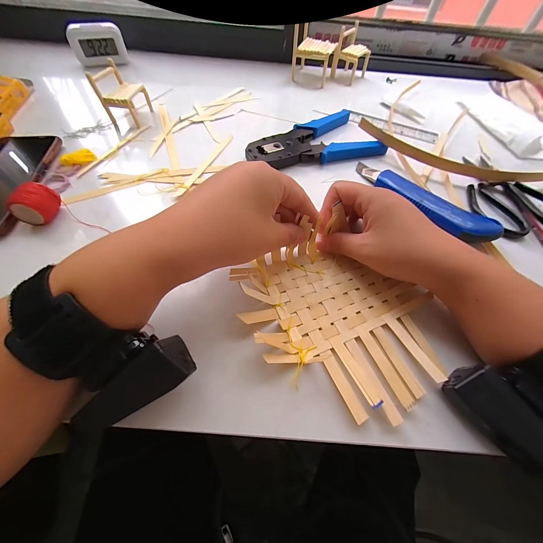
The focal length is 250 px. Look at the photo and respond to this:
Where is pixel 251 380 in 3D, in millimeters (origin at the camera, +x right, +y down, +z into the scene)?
(-16, 87, 200)

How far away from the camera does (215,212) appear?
159 millimetres

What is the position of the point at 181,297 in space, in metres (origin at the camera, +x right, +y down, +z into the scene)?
(-0.078, 0.022, 0.217)

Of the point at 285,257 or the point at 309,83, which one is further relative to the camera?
the point at 309,83

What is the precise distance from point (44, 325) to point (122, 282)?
1.59 inches

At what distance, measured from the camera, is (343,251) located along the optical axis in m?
0.24

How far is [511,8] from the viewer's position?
1.609ft

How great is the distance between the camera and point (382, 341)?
0.698ft

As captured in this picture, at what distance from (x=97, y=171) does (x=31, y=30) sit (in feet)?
1.77

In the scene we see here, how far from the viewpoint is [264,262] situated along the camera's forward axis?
0.25 metres

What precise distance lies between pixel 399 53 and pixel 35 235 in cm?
70.6

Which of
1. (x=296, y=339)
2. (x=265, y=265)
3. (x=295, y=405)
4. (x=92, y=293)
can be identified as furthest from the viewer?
(x=265, y=265)

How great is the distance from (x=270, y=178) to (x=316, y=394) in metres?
0.16

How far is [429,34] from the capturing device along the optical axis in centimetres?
48.9

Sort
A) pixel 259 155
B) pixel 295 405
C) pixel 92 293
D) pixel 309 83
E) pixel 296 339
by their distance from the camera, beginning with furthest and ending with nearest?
pixel 309 83 > pixel 259 155 > pixel 296 339 > pixel 295 405 > pixel 92 293

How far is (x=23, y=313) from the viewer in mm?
128

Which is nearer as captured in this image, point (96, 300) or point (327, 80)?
point (96, 300)

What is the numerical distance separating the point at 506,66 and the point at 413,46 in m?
0.18

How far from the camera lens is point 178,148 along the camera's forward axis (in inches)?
13.56

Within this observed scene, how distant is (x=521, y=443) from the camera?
158 mm

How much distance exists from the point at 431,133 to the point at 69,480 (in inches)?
51.39

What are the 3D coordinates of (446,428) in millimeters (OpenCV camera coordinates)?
(128, 115, 185)

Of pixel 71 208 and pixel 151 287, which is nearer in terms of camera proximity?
pixel 151 287
